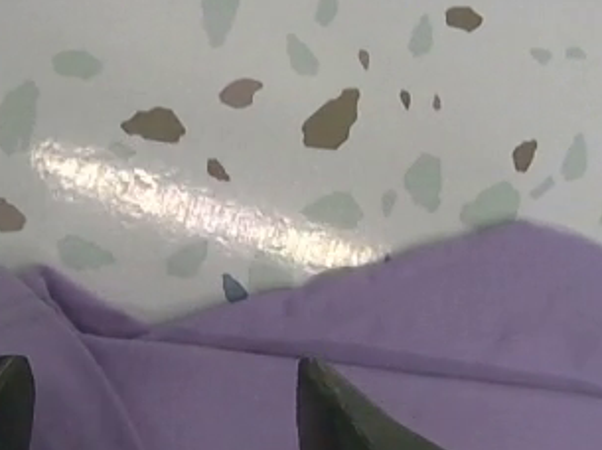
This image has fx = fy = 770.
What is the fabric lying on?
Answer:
It is lying on a pale surface with a speckled, stone-chip pattern.
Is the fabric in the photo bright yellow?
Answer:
No, the fabric is purple.
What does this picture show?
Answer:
A piece of purple fabric lies on a shiny white surface with a pattern of brown, pale green and blue chips, with dark gripper tips at the bottom edge.
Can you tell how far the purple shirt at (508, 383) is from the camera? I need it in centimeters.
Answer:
28.2 cm
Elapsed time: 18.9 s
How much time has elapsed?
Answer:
18.9 s
